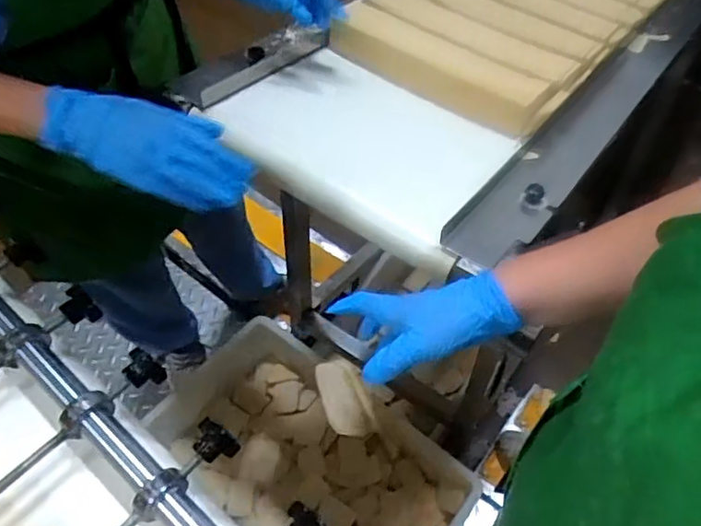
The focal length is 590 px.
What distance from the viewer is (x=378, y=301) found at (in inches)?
20.43

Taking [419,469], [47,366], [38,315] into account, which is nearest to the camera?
[47,366]

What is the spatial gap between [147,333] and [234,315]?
0.29 metres

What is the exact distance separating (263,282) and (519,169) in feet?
3.18

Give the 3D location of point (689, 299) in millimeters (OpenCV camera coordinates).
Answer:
(161, 18, 259)

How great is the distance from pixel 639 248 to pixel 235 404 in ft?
3.90

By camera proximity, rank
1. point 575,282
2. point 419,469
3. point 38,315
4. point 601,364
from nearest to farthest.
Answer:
1. point 601,364
2. point 575,282
3. point 38,315
4. point 419,469

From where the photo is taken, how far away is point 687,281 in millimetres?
264

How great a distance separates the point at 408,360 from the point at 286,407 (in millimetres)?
1024

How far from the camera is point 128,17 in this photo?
80.7 cm

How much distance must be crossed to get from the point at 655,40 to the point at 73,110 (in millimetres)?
1009

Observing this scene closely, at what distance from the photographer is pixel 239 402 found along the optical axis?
145.9 centimetres

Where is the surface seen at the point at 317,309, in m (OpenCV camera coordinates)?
(-0.073, 0.113, 1.501)

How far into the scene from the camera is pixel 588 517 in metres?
0.26

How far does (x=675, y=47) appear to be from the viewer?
1.06 metres

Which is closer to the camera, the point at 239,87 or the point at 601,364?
the point at 601,364

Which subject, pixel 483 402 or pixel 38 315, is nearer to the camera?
pixel 38 315

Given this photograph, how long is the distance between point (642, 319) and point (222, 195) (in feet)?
1.42

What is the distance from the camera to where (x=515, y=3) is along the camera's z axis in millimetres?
1002

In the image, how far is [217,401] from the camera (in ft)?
4.81

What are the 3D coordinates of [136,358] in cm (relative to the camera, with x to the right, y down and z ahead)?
(-17.3, 7.9, 52.2)

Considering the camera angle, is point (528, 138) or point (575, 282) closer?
point (575, 282)

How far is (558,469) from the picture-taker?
0.31 meters
